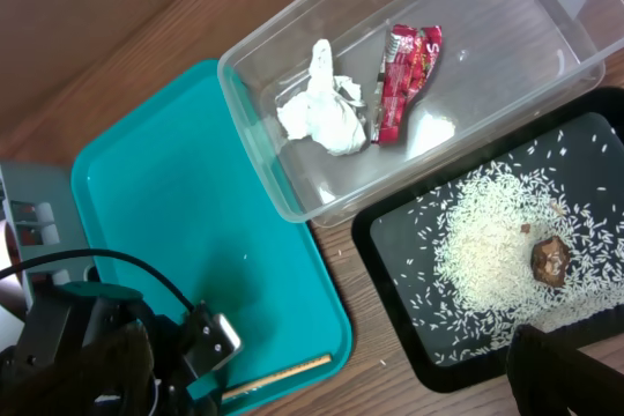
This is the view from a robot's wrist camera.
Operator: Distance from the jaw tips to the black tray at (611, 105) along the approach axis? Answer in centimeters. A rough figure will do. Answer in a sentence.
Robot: In the pointing direction, the distance still to close between the jaws and the black tray at (611, 105) is 27 cm.
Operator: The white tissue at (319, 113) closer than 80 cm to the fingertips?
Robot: yes
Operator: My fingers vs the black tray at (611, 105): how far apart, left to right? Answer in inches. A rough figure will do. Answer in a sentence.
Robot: The TCP must translate sideways to align with the black tray at (611, 105), by 10 in right.
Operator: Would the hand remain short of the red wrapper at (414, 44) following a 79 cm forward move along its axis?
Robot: no
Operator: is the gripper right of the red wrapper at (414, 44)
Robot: no
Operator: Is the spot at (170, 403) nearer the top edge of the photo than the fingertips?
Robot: No.
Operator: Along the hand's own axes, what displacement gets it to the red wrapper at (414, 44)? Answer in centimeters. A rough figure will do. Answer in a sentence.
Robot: The fingertips will meet the red wrapper at (414, 44) after a gripper-frame move of 9 cm right, 6 cm up and 34 cm forward.
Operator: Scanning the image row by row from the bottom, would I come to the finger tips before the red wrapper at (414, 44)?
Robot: Yes.
